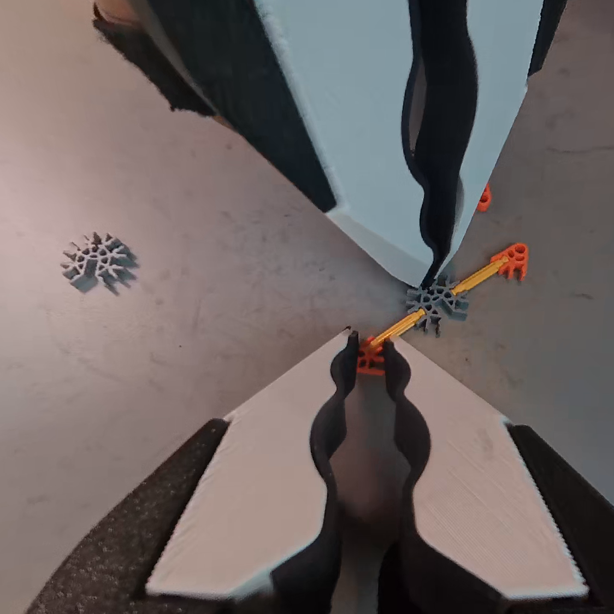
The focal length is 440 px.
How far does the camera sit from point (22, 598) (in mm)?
132

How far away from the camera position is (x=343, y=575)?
0.122 m

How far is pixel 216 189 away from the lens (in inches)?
7.50

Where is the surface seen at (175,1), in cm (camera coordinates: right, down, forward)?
(-1.5, -3.7, 6.8)

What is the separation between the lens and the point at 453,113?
0.112 meters

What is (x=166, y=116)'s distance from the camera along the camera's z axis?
0.209m

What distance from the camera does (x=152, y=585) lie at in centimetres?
6.2

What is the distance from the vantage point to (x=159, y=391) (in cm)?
15.7

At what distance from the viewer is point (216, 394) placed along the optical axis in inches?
6.04

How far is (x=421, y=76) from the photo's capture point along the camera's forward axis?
0.466ft
